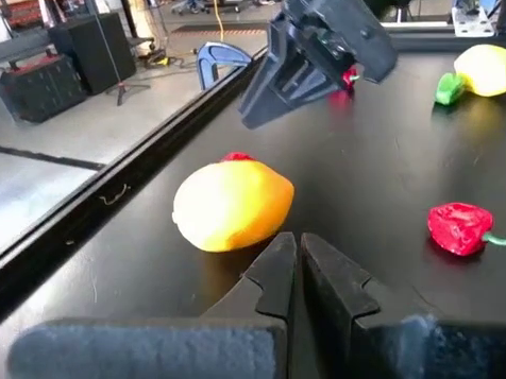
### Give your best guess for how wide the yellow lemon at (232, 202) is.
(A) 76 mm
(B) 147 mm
(A)

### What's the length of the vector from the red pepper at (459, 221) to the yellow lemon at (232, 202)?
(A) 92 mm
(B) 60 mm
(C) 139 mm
(C)

